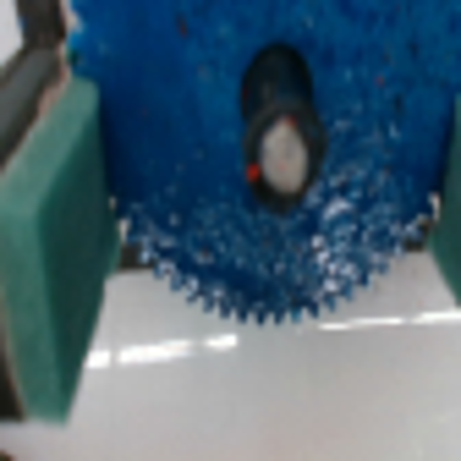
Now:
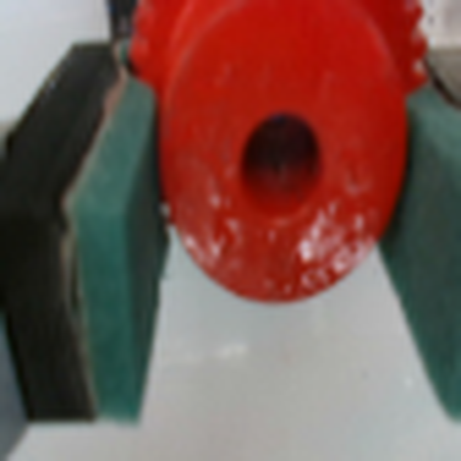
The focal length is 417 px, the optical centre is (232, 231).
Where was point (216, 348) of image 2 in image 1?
[198, 337]
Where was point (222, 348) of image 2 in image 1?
[204, 337]
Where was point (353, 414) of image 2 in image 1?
[335, 403]
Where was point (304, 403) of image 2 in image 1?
[285, 391]
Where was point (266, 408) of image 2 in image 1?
[248, 396]
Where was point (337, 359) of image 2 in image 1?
[317, 349]
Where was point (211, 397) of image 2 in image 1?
[194, 385]
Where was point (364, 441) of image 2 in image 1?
[346, 430]
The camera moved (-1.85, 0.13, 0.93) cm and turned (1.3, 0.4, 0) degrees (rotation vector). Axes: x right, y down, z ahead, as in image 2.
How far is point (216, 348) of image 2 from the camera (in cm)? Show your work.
Same point in image 1: (198, 337)
Lens distortion: small
With the camera's turn undone = (198, 337) rotated by (-1.3, -0.4, 0) degrees = (195, 347)
Disparity in x = 195 − 216 = -21 px
Pixels from centre = 195 − 232 = -37 px
Depth = (focal length × move right − pixels from centre × move ahead) ÷ disparity = (417 × (-1.85) − (-37) × 0.93) ÷ (-21) = (-771.45 − (-34.41)) ÷ (-21) = -737.04 ÷ (-21) = 35.1 cm
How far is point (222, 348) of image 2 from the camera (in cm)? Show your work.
Same point in image 1: (204, 337)
Lens distortion: small
With the camera's turn undone = (204, 337) rotated by (-1.3, -0.4, 0) degrees = (201, 347)
Disparity in x = 201 − 222 = -21 px
Pixels from centre = 201 − 232 = -31 px
Depth = (focal length × move right − pixels from centre × move ahead) ÷ disparity = (417 × (-1.85) − (-31) × 0.93) ÷ (-21) = (-771.45 − (-28.83)) ÷ (-21) = -742.62 ÷ (-21) = 35.4 cm
